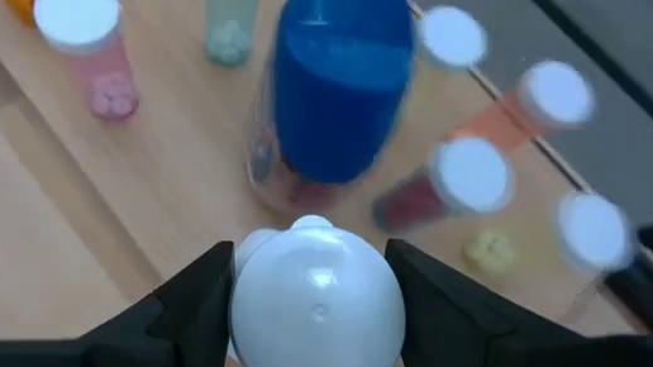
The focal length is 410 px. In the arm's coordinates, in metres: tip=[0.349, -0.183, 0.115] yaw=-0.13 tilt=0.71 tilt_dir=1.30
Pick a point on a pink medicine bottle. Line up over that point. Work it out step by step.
Pink medicine bottle: pixel (77, 8)
Where the gripper would land: (306, 259)
Gap right in the image ~ -0.072 m
Gap up in the image ~ 0.081 m
Image right, in the arm's axes = (cos(yaw), sin(yaw)) = (cos(-0.13), sin(-0.13)) = (0.992, -0.130)
Image up, in the arm's axes = (-sin(yaw), cos(yaw)) = (0.130, 0.992)
Move = gap right * image right + gap up * image up = -0.072 * (0.992, -0.130) + 0.081 * (0.130, 0.992) = (-0.061, 0.090) m
New position = tip + move = (0.349, -0.183) + (-0.061, 0.090) = (0.288, -0.093) m
Distance to move = sqrt((-0.061)**2 + 0.090**2) = 0.109 m
Lined up before moving (within 0.02 m)? 0.109 >= 0.02, so no
